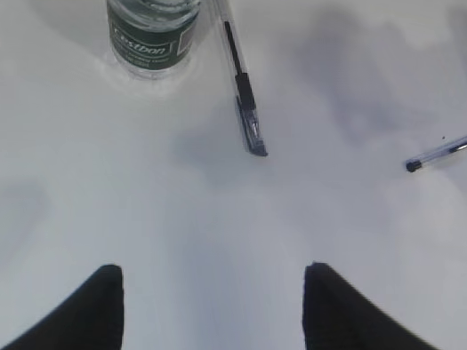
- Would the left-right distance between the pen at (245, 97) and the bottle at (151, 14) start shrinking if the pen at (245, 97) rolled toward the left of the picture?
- yes
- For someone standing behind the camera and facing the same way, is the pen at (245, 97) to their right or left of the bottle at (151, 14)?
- right
